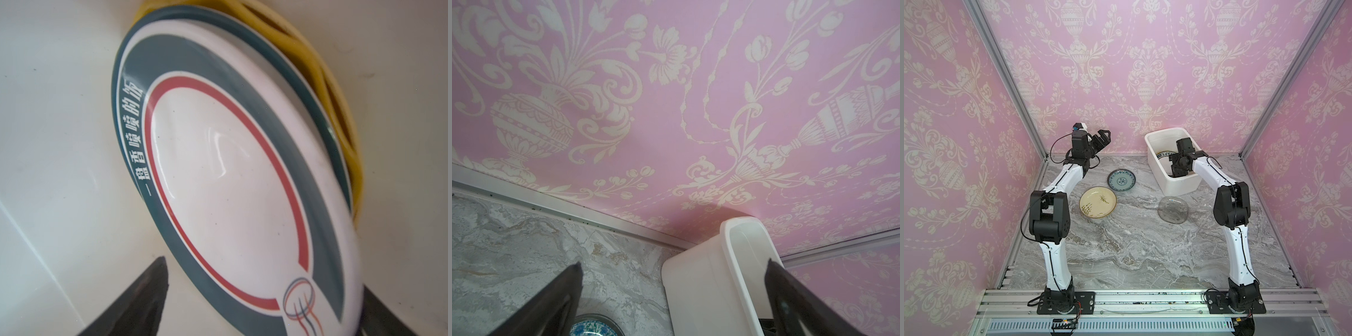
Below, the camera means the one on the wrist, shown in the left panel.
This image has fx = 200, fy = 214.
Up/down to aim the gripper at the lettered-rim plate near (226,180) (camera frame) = up
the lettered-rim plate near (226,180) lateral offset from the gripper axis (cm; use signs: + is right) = -1.0
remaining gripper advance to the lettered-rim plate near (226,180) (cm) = 4.1
